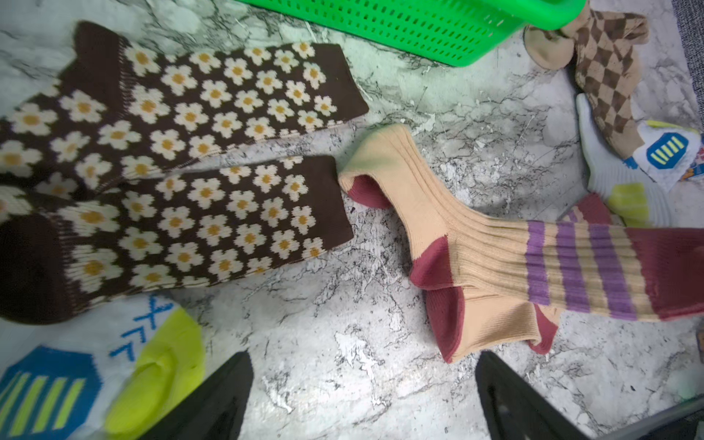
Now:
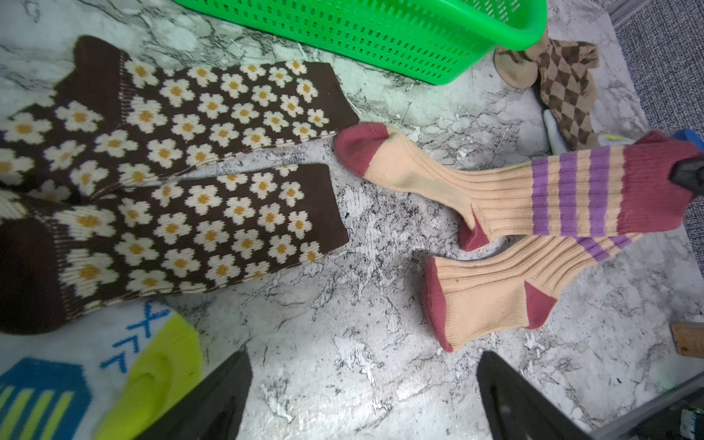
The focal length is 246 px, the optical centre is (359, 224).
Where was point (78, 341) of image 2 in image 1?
[88, 332]
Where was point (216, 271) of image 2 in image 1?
[219, 266]
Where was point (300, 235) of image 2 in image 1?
[304, 231]
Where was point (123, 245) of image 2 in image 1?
[127, 239]
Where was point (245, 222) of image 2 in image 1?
[248, 216]
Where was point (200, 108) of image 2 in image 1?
[203, 96]
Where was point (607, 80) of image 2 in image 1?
[655, 58]
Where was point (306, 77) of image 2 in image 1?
[314, 61]
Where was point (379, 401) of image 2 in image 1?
[378, 397]
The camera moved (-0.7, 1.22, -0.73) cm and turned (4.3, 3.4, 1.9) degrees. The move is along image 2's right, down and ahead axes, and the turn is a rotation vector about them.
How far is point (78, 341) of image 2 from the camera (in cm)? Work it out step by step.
Match in image 1: (88, 332)
Lens distortion: small
Without the rotation = (88, 332) rotated by (-4.3, -3.4, -1.9) degrees = (46, 374)
Parallax in y = 374 - 341 = 33 px
Pixels from centre = 374 - 224 = 150 px
Depth = (focal length * move down - pixels from centre * move ahead) / parallax = (246 * 1.22 - 150 * (-0.73)) / 33 = (300.12 - (-109.5)) / 33 = 409.62 / 33 = 12.4 cm
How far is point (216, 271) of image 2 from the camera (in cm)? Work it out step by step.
Match in image 1: (219, 266)
Lens distortion: small
Without the rotation = (219, 266) rotated by (-4.3, -3.4, -1.9) degrees = (198, 292)
Parallax in y = 292 - 271 = 21 px
Pixels from centre = 292 - 224 = 68 px
Depth = (focal length * move down - pixels from centre * move ahead) / parallax = (246 * 1.22 - 68 * (-0.73)) / 21 = (300.12 - (-49.64)) / 21 = 349.76 / 21 = 16.7 cm
